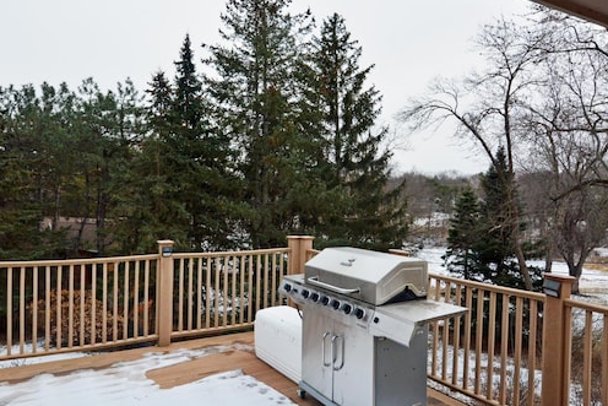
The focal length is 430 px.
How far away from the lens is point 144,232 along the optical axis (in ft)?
33.5

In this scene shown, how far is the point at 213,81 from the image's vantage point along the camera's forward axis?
10.5 metres

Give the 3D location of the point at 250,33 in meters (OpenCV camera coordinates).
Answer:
(-1.28, -4.05, 10.20)

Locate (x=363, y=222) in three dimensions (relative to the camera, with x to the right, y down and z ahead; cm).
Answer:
(161, 53, 1211)

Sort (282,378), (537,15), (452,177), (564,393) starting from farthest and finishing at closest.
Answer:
(452,177)
(537,15)
(282,378)
(564,393)

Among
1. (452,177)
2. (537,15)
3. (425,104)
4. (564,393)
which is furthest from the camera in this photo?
(452,177)

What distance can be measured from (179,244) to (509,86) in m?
8.70

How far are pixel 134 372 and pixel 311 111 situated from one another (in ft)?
28.1

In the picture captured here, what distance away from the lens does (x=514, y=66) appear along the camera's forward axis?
10.4 m

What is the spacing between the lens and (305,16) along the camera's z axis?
420 inches

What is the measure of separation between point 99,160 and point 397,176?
29.0ft

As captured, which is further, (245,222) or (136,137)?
(136,137)

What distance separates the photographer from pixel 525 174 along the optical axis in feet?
36.0

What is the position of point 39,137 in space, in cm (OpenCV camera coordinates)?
(-796, -196, 1256)

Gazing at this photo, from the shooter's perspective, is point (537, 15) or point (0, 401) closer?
point (0, 401)

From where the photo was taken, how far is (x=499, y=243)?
12.0m

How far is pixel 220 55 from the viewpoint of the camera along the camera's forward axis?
10329mm

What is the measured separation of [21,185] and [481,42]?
12189 mm

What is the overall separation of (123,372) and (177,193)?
25.1ft

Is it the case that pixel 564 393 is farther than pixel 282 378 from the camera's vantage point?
No

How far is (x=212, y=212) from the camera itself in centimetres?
1103

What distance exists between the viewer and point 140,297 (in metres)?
10.3

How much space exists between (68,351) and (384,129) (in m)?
10.4
